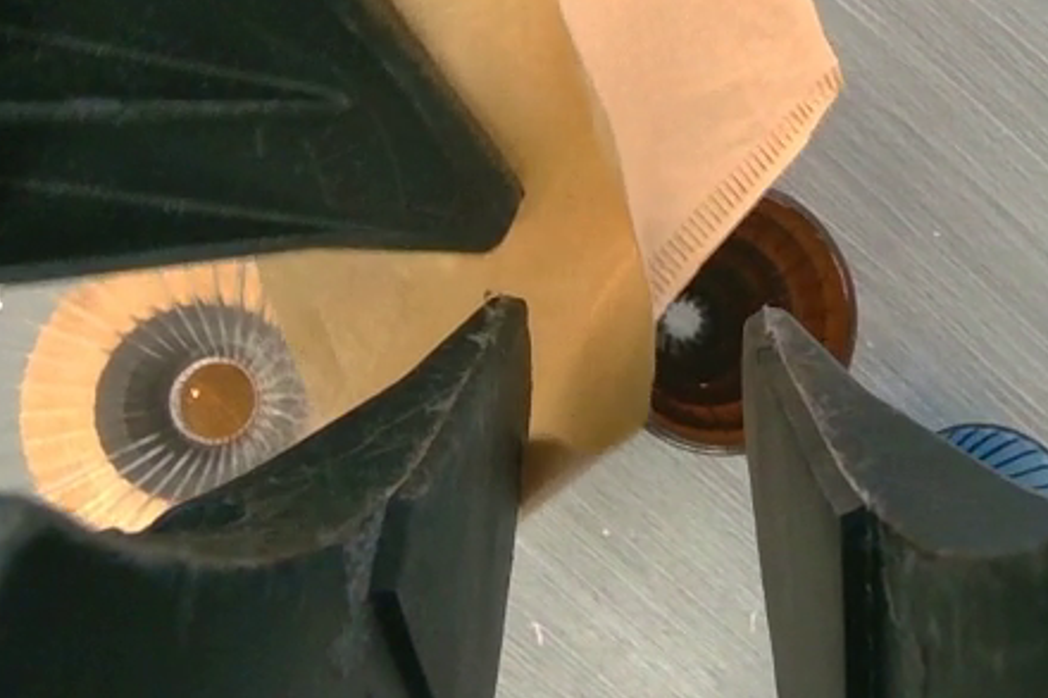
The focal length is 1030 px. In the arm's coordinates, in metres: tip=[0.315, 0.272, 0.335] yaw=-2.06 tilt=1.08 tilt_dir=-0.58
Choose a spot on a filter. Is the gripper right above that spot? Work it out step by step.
Filter: at (129, 391)
Where the gripper would land: (633, 325)
Offset right in the picture ≈ -0.122 m
Offset up in the picture ≈ -0.006 m
Picture right, in the arm's axes = (cos(yaw), sin(yaw)) = (cos(-2.06), sin(-2.06)) = (-0.470, -0.883)
Picture up, in the arm's axes = (-sin(yaw), cos(yaw)) = (0.883, -0.470)
Move = offset right × picture right + offset up × picture up = -0.122 × (-0.470, -0.883) + (-0.006) × (0.883, -0.470) = (0.052, 0.111) m
Goal = tip + move = (0.315, 0.272) + (0.052, 0.111) = (0.367, 0.383) m
Length of the move = √(0.052² + 0.111²) = 0.123 m
Lined up (within 0.02 m)? 0.123 ≥ 0.02, so no
